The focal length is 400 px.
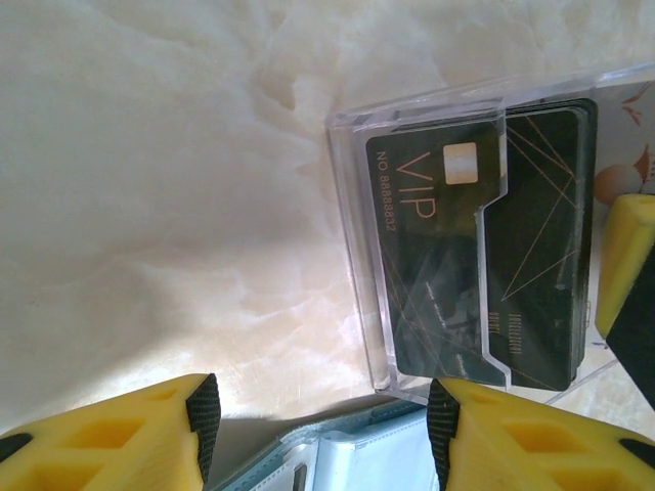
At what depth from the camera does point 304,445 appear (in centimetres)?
13.6

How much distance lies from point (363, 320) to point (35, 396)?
98mm

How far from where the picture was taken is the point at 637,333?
0.096 m

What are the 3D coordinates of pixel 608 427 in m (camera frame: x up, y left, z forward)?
(-0.030, -0.048, 0.067)

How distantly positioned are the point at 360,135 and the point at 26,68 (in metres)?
0.087

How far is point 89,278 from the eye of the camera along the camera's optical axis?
93 mm

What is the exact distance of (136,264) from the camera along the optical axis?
0.098 m

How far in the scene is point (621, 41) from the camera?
8.63 inches

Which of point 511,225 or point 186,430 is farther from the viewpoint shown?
point 511,225

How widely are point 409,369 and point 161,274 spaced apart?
0.094m

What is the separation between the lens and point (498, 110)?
102 mm

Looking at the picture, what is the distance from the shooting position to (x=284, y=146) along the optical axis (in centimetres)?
11.5

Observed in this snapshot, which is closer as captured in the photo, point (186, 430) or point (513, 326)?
point (186, 430)

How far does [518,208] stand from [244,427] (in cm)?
10.3

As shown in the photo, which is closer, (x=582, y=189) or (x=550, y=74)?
(x=582, y=189)

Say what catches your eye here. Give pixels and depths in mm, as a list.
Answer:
- card holder (344, 464): 143 mm

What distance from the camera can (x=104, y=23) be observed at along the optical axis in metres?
0.085

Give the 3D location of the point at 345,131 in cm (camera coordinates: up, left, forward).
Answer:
(3.7, -0.8, 12.6)
